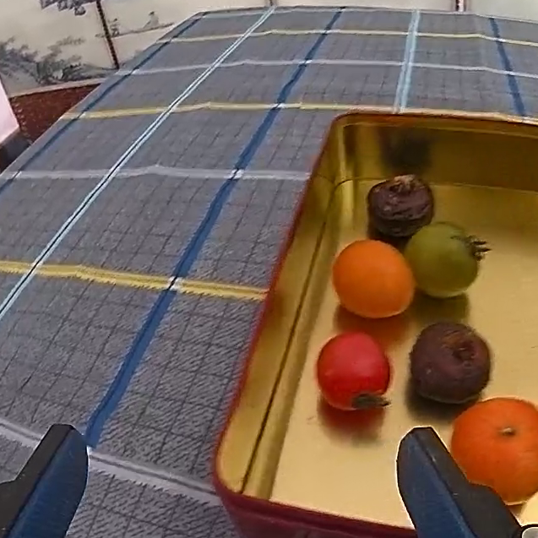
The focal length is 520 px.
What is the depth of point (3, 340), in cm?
27.5
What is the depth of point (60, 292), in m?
0.294
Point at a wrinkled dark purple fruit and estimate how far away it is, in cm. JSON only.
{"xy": [400, 206], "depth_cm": 26.4}
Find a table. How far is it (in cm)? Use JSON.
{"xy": [103, 238], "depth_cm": 32.5}
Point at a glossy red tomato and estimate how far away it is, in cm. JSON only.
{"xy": [352, 371], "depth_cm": 19.0}
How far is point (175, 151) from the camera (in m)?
0.391
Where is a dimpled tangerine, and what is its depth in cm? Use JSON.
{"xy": [502, 449], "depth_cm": 15.0}
